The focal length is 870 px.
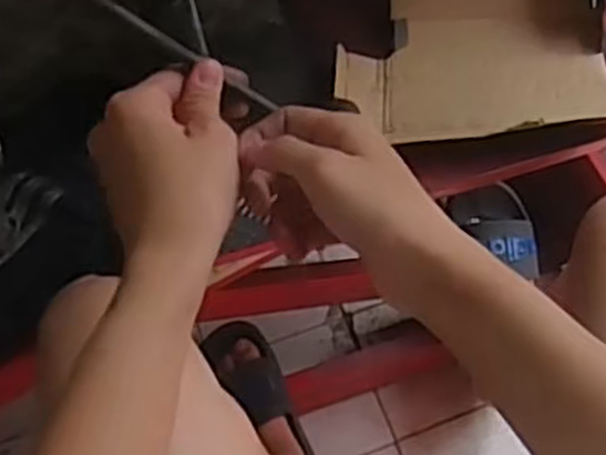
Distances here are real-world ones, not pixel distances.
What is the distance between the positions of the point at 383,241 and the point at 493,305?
57mm

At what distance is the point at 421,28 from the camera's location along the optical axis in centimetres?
85.2

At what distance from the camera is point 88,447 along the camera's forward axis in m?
0.372

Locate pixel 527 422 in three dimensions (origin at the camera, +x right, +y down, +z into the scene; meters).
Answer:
(0.102, 0.088, 0.389)

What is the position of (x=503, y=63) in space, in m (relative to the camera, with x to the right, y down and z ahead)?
(0.193, -0.157, 0.812)

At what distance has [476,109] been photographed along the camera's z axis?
30.77 inches

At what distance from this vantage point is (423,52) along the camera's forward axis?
834 millimetres

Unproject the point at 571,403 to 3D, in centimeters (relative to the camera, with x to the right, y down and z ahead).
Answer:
(11.7, 7.7, 37.2)

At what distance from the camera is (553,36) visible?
0.824 metres

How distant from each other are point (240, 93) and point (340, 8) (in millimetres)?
448

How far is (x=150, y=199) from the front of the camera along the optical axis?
1.346 ft

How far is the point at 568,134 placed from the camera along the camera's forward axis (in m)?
0.751

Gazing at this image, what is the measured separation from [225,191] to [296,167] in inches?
1.51

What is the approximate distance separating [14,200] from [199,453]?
0.274 metres

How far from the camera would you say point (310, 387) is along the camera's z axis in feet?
3.568

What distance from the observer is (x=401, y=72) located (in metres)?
0.821

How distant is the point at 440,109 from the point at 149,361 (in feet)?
1.548
